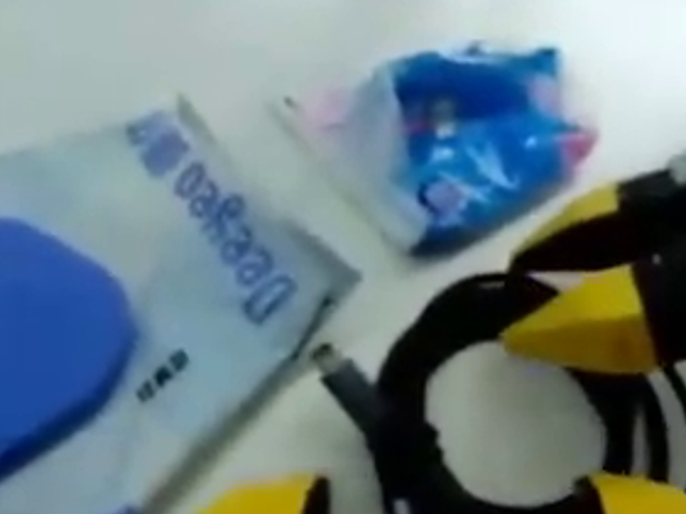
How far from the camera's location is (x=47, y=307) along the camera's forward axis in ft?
0.41

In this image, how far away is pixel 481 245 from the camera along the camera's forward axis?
197 mm

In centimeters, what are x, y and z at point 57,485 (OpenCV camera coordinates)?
(-7.2, 5.3, 10.4)

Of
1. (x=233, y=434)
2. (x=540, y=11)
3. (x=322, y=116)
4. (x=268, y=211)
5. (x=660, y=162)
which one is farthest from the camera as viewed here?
(x=540, y=11)

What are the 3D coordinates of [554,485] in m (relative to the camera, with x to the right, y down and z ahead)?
(0.062, 0.071, 0.138)

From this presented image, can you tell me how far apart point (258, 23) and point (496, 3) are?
9.12 inches

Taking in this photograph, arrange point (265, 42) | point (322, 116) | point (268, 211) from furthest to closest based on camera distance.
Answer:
1. point (265, 42)
2. point (322, 116)
3. point (268, 211)

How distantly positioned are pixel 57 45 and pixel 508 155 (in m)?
0.22

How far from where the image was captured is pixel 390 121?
0.561 ft

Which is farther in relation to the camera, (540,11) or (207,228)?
(540,11)

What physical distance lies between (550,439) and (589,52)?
360mm

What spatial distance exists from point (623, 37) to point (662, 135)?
20.8 centimetres

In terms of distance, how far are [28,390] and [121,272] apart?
0.04 metres

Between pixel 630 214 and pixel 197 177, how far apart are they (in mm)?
140

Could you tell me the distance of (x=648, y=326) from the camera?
11.8cm

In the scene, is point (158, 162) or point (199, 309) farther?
point (158, 162)

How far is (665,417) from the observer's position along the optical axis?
16.3cm

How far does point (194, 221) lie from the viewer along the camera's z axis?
15.4 centimetres

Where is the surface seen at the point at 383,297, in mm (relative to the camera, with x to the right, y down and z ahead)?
(13, 13, 169)

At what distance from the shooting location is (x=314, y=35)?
26.6 centimetres

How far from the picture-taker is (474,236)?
7.78 inches

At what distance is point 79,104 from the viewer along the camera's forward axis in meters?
0.19

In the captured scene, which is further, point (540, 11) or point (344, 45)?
point (540, 11)
